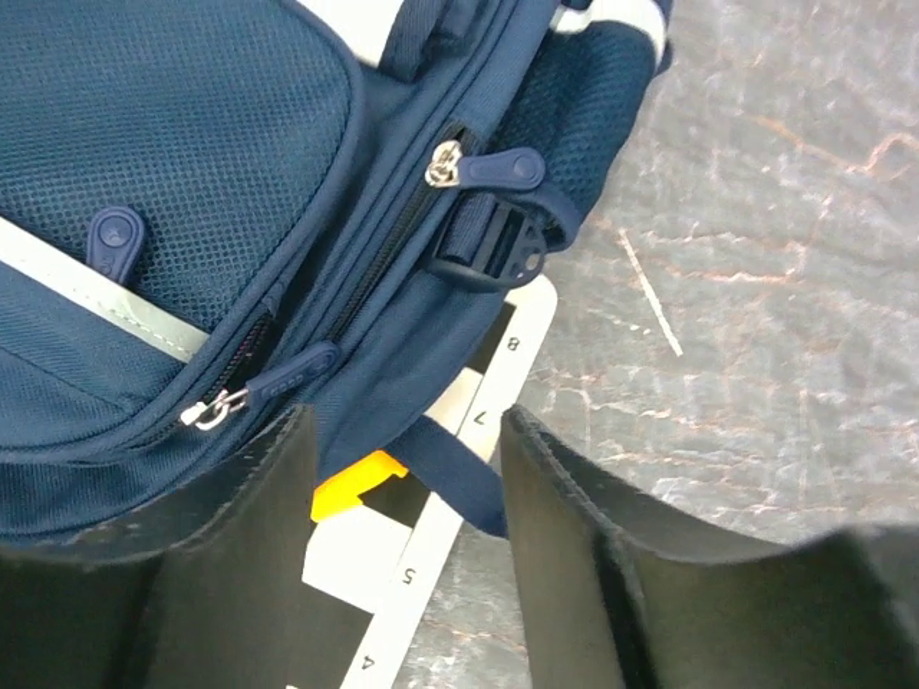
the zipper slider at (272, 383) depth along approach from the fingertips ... 19 mm
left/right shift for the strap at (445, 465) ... 14 mm to the right
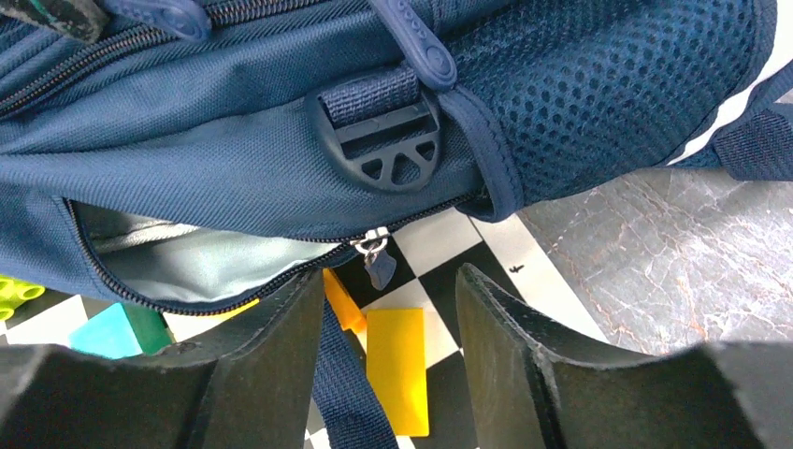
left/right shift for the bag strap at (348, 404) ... 16 mm to the left
